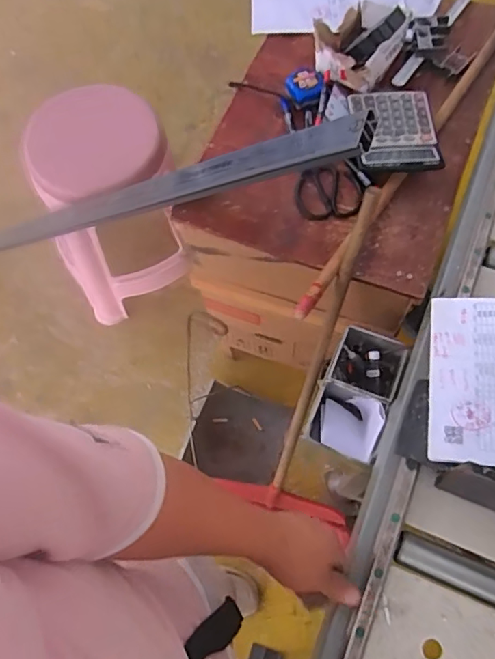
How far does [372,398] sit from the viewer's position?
0.809m

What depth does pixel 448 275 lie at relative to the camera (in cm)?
71.1

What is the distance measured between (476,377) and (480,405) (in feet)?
0.112

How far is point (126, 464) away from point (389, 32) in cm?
85.3

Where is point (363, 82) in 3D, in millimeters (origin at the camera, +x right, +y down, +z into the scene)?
(197, -421, 913)

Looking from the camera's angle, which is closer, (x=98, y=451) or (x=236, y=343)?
(x=98, y=451)

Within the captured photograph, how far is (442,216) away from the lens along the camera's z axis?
0.858m

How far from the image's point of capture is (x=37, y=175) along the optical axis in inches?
48.56

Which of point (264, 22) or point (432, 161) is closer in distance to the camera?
point (432, 161)

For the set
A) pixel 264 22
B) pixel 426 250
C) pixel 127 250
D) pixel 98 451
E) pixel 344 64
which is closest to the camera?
pixel 98 451

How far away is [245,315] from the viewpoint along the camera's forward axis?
1163 mm

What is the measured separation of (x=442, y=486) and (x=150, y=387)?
1019 millimetres

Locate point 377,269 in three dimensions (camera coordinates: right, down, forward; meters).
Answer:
(0.199, -0.092, 0.823)

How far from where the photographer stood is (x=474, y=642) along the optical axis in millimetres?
562

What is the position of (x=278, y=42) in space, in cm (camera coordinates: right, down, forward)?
(6.0, -55.6, 103.9)

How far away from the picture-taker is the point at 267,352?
1.327 meters

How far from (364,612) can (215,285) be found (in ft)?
2.182

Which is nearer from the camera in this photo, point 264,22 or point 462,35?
point 462,35

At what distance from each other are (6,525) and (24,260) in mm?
1472

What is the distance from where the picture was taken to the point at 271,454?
4.670ft

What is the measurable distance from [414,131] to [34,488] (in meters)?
0.806

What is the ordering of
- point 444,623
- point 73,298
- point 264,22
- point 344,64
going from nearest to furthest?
1. point 444,623
2. point 344,64
3. point 264,22
4. point 73,298

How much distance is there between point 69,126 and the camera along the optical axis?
1290 mm
